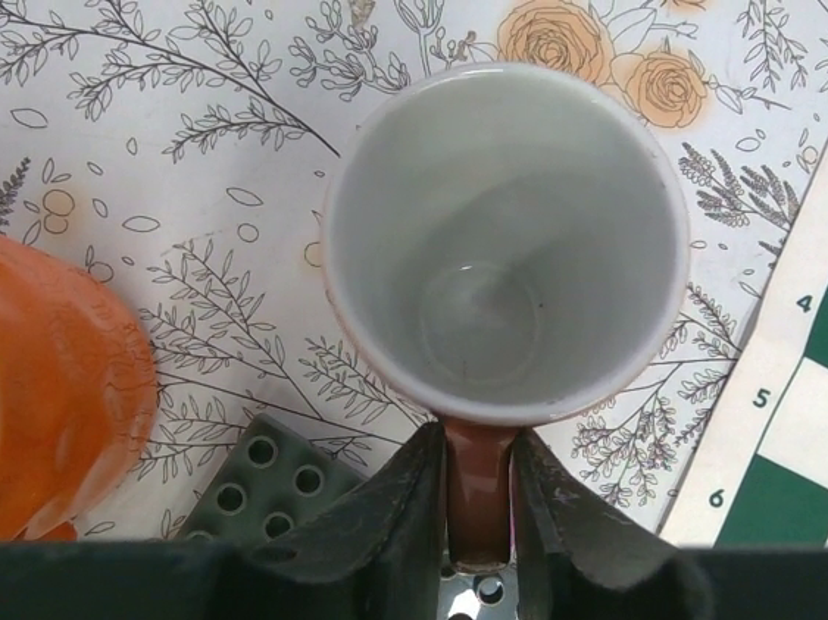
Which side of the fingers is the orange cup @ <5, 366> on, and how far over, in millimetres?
83 millimetres left
